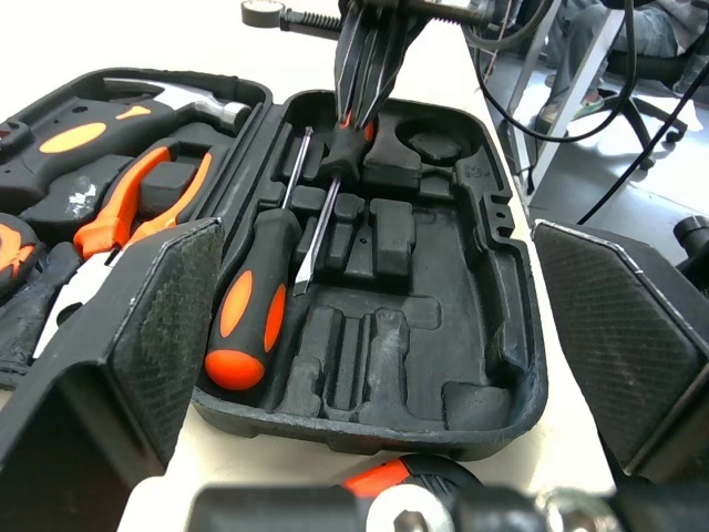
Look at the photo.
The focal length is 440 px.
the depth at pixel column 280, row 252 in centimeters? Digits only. 19.9
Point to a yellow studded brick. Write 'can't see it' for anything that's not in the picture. can't see it
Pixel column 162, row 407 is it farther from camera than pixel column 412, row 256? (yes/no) No.
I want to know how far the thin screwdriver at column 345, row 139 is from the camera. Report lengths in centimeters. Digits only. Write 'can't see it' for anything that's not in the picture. 25.7
